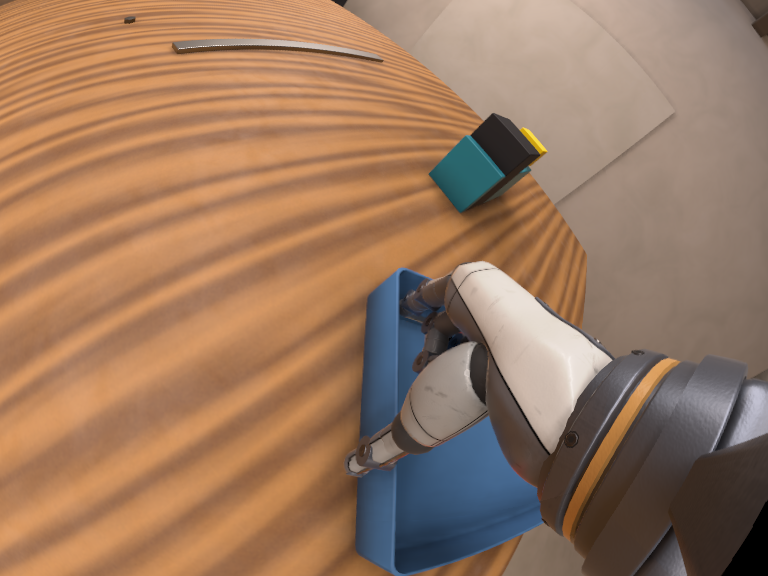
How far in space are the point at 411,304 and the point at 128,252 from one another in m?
0.212

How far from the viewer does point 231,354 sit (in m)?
0.177

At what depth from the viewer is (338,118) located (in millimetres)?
378

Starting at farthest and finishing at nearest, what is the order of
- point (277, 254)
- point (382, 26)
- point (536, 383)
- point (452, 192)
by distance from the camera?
point (382, 26), point (452, 192), point (277, 254), point (536, 383)

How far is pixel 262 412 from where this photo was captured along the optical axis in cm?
17.1

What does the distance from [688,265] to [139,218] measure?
2.809 m

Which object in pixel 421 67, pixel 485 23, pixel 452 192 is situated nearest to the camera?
pixel 452 192

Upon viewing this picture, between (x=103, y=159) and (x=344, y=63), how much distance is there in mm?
531

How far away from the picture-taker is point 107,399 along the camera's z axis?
0.377ft

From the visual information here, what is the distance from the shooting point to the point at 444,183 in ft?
1.383

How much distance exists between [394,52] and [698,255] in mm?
2465

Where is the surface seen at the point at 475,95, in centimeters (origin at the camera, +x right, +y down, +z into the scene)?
(72.6, -152.7, 193.0)

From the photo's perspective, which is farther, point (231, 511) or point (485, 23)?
point (485, 23)

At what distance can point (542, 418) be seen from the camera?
0.204 ft

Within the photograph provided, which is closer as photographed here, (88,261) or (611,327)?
(88,261)

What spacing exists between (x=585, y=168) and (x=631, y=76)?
830 mm

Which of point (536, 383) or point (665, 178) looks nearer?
point (536, 383)

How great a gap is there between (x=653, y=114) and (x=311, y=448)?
8.204 ft

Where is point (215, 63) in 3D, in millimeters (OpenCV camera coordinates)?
(-248, -330, 297)

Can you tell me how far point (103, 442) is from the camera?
102 mm

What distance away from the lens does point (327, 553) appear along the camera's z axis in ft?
0.464

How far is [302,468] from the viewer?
0.166 meters

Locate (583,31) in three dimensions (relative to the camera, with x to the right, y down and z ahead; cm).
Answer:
(140.3, -180.3, 117.2)
